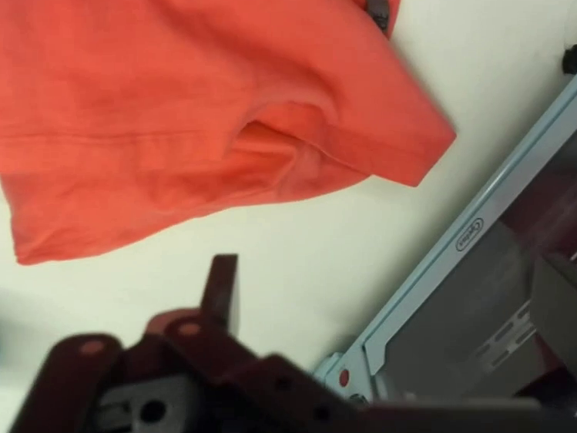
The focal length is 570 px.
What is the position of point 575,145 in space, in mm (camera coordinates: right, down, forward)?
(154, -38, 308)

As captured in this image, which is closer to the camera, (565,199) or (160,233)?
(565,199)

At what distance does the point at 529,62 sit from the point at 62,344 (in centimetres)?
32.4

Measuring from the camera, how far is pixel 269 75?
28.6 centimetres

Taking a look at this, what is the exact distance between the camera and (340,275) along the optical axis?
43.7cm

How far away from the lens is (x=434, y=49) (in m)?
0.333

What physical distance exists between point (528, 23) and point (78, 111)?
0.253 meters

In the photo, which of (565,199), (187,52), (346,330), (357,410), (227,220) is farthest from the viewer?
(346,330)

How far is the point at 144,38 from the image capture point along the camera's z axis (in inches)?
9.97

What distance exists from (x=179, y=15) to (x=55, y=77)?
62 millimetres

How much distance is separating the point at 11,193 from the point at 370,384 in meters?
0.266

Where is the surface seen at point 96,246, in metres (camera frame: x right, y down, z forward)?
(-0.117, 0.018, 0.343)

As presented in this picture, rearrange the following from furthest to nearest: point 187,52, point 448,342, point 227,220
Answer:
point 227,220 > point 448,342 > point 187,52

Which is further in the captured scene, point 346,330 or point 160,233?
point 346,330

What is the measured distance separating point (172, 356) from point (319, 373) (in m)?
0.387

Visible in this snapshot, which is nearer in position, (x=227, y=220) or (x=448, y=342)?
(x=448, y=342)

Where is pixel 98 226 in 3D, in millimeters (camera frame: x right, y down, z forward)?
(-113, 6, 334)

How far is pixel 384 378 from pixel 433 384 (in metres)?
0.040

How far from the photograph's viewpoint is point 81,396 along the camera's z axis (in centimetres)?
9.5

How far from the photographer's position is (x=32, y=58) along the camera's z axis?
9.45 inches

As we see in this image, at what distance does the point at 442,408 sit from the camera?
3.84 inches

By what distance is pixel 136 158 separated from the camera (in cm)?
28.0

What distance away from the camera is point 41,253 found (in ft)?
1.123
